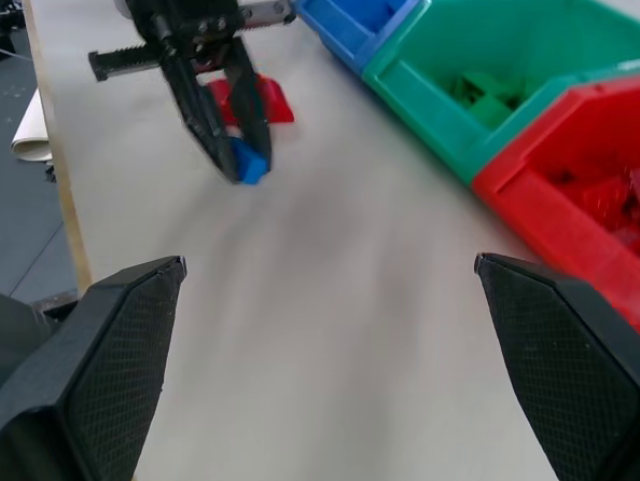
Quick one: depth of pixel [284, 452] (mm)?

160 mm

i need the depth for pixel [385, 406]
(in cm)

17.5 cm

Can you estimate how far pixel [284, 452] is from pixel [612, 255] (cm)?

16.8 cm

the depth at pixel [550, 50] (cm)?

33.2 cm

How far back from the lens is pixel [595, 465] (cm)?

6.4 cm

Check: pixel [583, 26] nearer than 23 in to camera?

yes

